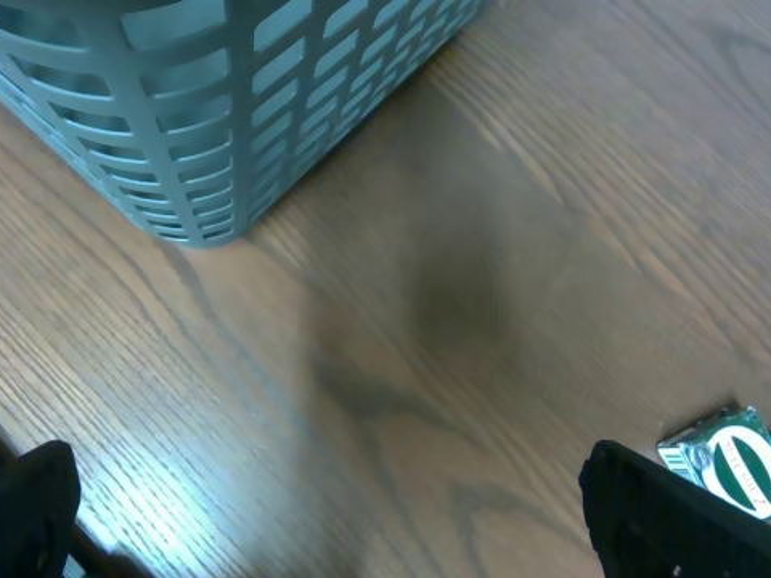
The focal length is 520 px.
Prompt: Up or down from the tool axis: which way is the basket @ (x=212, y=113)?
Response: up

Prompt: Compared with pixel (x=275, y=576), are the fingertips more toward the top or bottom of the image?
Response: Top

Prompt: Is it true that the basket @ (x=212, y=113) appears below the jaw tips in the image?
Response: No

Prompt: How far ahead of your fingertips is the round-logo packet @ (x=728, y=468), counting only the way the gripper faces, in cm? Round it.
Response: 17

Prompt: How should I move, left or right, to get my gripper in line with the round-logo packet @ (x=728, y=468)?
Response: right

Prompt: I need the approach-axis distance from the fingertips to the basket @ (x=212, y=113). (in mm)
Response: 124

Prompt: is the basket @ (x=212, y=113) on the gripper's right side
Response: No

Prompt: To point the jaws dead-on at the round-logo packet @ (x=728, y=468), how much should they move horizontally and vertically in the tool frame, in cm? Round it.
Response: 25 right, 17 down

